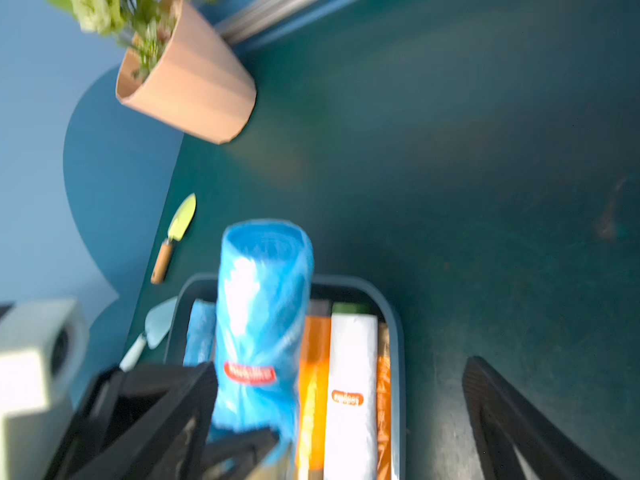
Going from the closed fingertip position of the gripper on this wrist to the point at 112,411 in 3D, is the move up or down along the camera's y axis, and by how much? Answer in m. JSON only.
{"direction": "down", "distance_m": 0.032}

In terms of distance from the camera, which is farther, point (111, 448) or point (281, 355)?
point (281, 355)

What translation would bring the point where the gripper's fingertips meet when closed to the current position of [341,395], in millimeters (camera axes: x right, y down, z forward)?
(11, 77, 140)

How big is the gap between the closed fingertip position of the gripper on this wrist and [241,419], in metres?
0.081

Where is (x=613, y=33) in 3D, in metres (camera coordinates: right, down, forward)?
(0.299, -0.195, 0.257)

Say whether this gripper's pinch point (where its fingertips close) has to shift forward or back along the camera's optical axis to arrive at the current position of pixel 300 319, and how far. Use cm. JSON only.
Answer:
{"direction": "forward", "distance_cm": 4.6}

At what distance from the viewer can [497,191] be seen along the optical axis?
28.3cm

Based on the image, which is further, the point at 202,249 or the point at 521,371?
the point at 202,249

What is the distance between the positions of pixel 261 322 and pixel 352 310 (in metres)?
0.155

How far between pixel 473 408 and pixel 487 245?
0.229m

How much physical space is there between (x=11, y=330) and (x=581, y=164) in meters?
0.408

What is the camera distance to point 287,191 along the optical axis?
0.456 meters

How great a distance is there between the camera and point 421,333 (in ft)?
0.969

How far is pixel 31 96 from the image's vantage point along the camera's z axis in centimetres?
51.5

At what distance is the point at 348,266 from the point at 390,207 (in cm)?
9.1

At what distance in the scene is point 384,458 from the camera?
0.237m

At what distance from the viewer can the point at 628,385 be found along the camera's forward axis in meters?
0.206

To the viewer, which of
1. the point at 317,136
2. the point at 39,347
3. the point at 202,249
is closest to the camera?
the point at 39,347

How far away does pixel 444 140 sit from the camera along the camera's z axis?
32.7 centimetres

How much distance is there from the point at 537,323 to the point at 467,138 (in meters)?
0.198

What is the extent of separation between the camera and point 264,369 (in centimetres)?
13.9

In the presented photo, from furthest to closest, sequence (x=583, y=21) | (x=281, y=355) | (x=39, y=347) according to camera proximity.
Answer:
(x=583, y=21), (x=281, y=355), (x=39, y=347)

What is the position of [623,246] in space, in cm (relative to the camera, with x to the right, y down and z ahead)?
(25.9, 0.5, 22.3)

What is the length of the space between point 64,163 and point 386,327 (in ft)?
2.277

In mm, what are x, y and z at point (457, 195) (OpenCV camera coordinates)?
(159, -48, 305)

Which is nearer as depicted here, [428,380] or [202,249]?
[428,380]

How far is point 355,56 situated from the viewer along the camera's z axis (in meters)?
0.442
